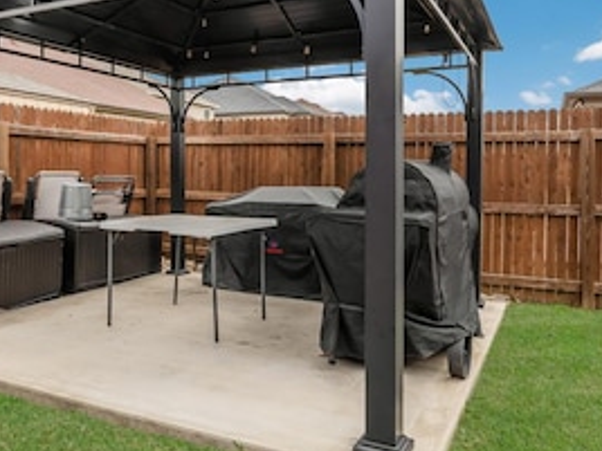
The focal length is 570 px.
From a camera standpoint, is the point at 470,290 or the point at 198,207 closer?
the point at 470,290

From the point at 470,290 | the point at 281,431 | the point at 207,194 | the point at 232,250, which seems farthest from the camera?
the point at 207,194

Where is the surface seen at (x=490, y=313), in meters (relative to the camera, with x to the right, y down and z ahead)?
(1.78, 0.84, 5.83)

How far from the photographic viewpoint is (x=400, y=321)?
8.81 feet

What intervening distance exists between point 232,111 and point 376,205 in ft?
71.7

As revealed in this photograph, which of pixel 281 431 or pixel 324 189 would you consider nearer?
pixel 281 431

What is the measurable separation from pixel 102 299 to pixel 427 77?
3.97 meters

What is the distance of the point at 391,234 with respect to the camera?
2635 mm

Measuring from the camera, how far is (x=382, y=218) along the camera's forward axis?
2.63 meters

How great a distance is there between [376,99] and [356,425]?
163 centimetres

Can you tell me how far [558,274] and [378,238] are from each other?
14.5 feet

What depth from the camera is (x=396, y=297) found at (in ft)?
8.71

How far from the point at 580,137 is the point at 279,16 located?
3300 mm

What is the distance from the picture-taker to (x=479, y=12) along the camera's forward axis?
4.77 meters

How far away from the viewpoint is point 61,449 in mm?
2637

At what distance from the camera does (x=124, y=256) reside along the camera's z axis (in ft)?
21.7

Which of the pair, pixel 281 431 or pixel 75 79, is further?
pixel 75 79

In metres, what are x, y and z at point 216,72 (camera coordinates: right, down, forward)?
(-1.07, -1.87, 6.92)

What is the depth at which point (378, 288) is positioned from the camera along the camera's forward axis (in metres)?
2.66

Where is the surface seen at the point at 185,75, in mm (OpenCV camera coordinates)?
(-1483, -1880, 7019)

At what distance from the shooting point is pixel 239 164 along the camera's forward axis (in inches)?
304

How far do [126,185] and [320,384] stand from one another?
15.1 ft

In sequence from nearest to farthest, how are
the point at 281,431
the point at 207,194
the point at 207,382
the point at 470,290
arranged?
the point at 281,431, the point at 207,382, the point at 470,290, the point at 207,194
